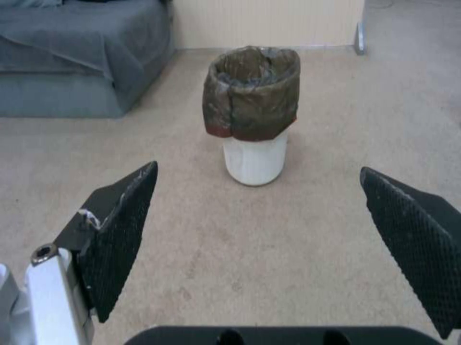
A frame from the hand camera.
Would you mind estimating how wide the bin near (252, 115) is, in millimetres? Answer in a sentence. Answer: The bin near (252, 115) is roughly 253 mm across.
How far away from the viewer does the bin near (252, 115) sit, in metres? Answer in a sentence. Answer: From where the picture was taken, the bin near (252, 115) is about 0.584 m away.
